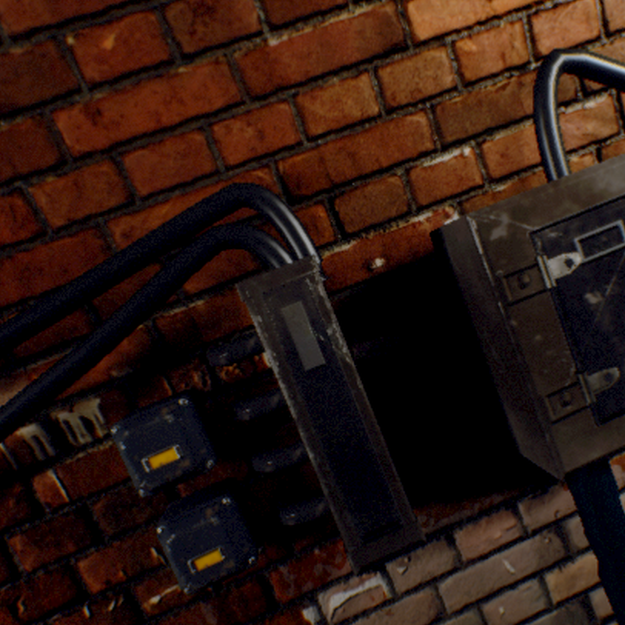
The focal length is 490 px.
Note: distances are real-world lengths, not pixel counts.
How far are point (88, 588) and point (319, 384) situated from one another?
2.05 ft

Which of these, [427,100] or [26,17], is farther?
[427,100]

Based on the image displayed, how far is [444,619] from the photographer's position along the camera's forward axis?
103cm

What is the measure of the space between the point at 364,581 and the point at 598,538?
495 mm

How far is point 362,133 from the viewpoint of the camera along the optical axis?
36.1 inches

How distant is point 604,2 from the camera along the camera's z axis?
0.92 m

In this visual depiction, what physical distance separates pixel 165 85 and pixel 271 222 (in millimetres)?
282

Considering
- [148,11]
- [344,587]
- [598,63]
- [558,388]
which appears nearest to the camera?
[558,388]

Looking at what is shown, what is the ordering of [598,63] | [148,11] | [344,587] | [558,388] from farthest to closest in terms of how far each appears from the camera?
[344,587] → [598,63] → [148,11] → [558,388]

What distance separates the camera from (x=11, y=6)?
0.80 m

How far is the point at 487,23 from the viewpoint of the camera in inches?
35.4

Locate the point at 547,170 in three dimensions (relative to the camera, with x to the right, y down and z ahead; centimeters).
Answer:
(45, -27, 90)

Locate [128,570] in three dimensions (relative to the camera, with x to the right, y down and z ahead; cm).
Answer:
(-35, 50, 98)

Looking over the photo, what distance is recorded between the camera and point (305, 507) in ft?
2.82

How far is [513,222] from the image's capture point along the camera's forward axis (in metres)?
0.76

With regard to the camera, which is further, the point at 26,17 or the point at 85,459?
the point at 85,459

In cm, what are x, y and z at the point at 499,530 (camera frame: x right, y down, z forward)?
(41, 48, 103)

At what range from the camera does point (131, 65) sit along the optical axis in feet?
2.79

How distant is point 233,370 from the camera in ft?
3.15

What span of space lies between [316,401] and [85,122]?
60cm

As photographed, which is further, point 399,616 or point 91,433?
point 399,616

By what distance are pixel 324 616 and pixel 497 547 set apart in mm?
399

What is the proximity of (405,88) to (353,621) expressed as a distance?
1.07 m
